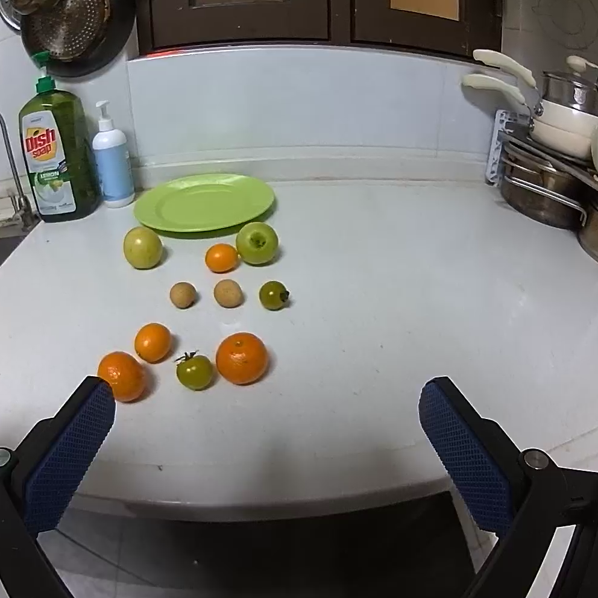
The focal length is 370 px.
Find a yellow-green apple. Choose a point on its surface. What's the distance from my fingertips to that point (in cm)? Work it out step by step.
Where the fingertips would meet: at (269, 370), depth ≈ 12.9 cm
Yellow-green apple: at (143, 247), depth ≈ 42.5 cm
Forward = object depth − fingertip depth = 42.5 − 12.9 = 29.6 cm
Right of the fingertips ≈ -14.8 cm
Down from the fingertips ≈ -6.1 cm
Distance = √(forward² + right² + down²) = √(29.6² + (-14.8)² + (-6.1)²) = 33.7 cm
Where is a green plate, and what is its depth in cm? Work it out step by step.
Location: (205, 204)
Opposite edges: (133, 213), (275, 198)
Apparent span = √((275 − 133)² + (213 − 198)²) = 143 px
Physical span ≈ 22.2 cm
Depth = focal length × physical span / apparent span = 370 × 22.2 / 143 = 57.4 cm
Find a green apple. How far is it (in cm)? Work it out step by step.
Location: (257, 243)
Opposite edges: (235, 243), (278, 243)
Apparent span = 278 − 235 = 43 px
Physical span ≈ 5.0 cm
Depth = focal length × physical span / apparent span = 370 × 5.0 / 43 = 43.0 cm
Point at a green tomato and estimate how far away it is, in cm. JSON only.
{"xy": [274, 295], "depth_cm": 36.6}
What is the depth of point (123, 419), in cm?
26.4
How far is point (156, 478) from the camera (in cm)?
22.3
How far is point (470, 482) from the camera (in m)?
0.071
